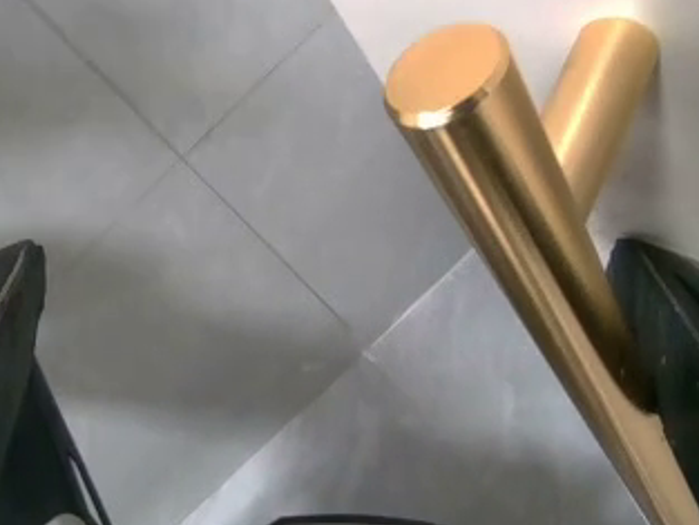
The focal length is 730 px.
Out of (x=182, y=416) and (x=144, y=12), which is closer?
(x=144, y=12)

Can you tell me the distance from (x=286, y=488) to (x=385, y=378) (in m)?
0.185

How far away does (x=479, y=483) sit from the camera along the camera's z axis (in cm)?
80.0

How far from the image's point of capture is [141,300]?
742mm

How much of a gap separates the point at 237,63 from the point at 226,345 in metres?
0.326

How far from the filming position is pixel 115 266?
0.706 meters

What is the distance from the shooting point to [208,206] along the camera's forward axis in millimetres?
717

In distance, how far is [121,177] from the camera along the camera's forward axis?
0.658 m

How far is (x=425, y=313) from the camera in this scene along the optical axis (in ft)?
3.074

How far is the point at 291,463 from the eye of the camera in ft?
3.040

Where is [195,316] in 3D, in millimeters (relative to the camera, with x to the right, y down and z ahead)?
(-168, 58, 784)

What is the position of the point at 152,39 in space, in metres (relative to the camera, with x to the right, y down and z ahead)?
(-0.164, -0.186, 0.602)

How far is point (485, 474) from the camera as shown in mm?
800

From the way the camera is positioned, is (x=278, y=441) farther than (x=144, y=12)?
Yes

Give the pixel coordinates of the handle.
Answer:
(543, 264)

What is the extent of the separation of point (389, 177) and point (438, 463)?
0.324 meters

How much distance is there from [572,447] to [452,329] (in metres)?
0.203
